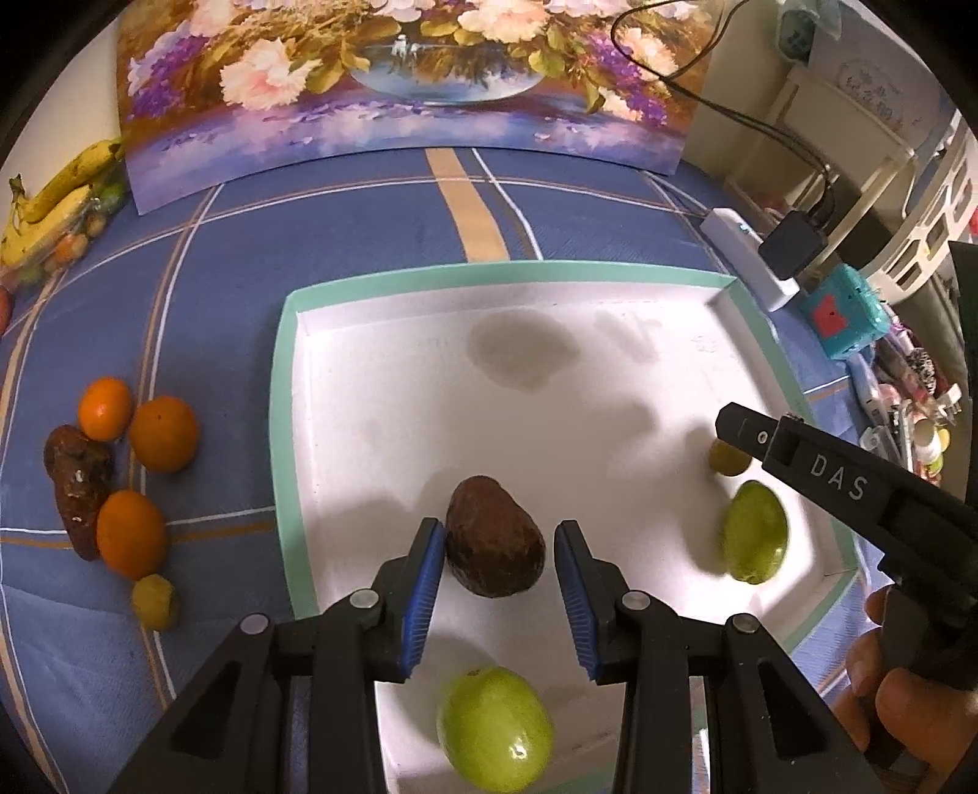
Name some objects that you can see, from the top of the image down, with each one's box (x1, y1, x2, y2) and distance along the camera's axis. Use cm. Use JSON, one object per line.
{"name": "white power strip", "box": [700, 208, 800, 311], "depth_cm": 27.9}
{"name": "white tray", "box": [270, 262, 856, 794], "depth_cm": 18.8}
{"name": "green fruit", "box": [722, 481, 789, 585], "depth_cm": 13.9}
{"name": "green fruit", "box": [437, 668, 553, 794], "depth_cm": 9.0}

